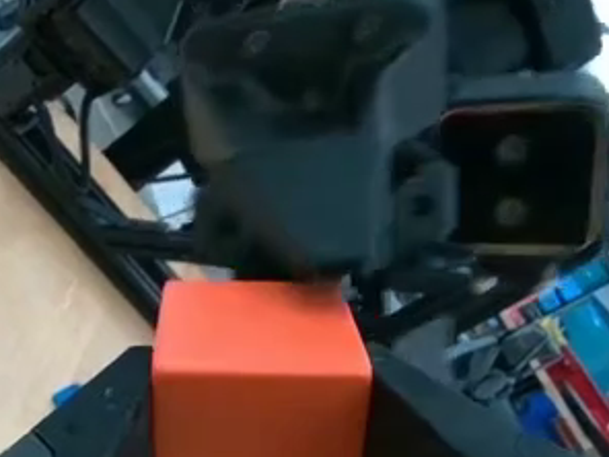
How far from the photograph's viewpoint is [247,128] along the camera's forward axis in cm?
13.9

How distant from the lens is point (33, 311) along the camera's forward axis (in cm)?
41.5

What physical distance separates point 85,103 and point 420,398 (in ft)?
1.574

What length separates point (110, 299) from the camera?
514 mm

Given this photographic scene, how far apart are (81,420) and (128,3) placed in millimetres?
434

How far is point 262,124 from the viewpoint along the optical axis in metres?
0.140

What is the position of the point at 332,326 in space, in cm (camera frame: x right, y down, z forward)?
(0.4, 1.5, 10.5)

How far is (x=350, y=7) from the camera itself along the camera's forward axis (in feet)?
0.490

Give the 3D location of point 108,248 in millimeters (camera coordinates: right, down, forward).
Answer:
(-160, 16, 525)

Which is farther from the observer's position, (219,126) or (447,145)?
(447,145)

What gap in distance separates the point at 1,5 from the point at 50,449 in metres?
0.624

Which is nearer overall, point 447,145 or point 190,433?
point 190,433

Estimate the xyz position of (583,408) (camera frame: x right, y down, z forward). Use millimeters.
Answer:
(1542, 1023, 4029)

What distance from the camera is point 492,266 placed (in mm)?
211

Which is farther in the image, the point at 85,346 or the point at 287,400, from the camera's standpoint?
the point at 85,346

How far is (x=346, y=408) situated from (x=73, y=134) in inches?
21.74

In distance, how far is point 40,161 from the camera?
50.0cm

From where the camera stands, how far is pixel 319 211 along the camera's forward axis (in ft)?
0.379

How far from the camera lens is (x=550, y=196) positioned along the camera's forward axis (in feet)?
0.658

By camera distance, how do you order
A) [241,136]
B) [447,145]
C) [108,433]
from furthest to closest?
[447,145]
[241,136]
[108,433]

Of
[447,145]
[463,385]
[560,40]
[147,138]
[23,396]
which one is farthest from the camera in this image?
[463,385]

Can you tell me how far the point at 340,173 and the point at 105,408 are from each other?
0.063m

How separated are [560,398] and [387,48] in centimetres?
426.0
